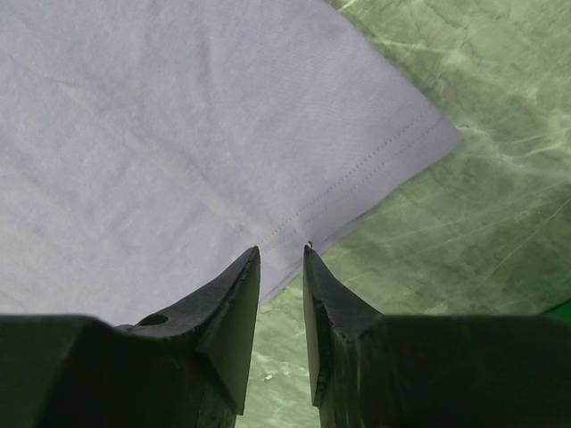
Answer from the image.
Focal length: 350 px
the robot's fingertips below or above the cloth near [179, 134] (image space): below
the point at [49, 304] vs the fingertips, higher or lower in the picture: lower
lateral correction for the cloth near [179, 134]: left 5cm
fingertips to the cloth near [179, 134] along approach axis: 6cm
